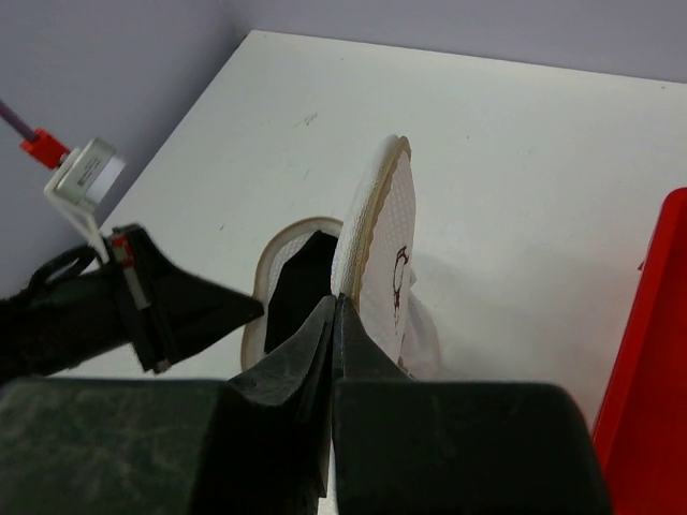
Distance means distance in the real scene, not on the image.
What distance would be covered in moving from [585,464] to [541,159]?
0.55m

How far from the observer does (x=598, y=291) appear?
1.417ft

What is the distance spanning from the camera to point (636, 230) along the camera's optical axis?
448mm

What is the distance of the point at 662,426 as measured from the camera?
0.37 m

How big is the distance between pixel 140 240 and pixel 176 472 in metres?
0.28

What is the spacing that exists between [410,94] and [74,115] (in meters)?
0.51

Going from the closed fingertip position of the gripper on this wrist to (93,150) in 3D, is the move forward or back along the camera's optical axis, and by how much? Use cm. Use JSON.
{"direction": "forward", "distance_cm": 9.7}

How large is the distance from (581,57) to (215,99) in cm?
58.0

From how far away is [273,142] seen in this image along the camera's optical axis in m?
0.66

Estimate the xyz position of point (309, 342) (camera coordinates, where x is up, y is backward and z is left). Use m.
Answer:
(-0.021, -0.100, 0.010)

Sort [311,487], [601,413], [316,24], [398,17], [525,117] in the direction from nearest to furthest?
[311,487], [601,413], [525,117], [398,17], [316,24]

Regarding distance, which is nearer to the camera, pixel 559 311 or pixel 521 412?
pixel 521 412

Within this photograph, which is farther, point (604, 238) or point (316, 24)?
point (316, 24)

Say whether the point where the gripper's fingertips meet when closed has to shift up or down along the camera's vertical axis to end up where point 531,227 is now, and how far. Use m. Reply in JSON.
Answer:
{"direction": "up", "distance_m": 0.050}

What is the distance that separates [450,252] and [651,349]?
216mm

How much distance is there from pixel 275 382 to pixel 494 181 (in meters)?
0.50

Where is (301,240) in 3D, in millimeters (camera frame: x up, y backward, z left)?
(13, -374, 45)

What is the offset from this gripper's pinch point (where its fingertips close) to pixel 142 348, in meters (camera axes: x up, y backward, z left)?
(-0.043, -0.128, 0.133)

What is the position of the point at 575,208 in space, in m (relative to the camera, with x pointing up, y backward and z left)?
(0.053, -0.477, -0.254)

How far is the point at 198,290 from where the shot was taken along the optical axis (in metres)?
0.31

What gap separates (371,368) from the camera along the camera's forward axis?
0.276 feet

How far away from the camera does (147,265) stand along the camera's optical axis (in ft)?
0.94

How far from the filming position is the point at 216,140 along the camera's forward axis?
0.70m

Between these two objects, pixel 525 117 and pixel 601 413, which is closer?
pixel 601 413

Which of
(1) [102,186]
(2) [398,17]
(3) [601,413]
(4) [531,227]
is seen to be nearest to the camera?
(1) [102,186]

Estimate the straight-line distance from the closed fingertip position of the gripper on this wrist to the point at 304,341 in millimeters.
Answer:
48

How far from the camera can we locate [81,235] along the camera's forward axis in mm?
698
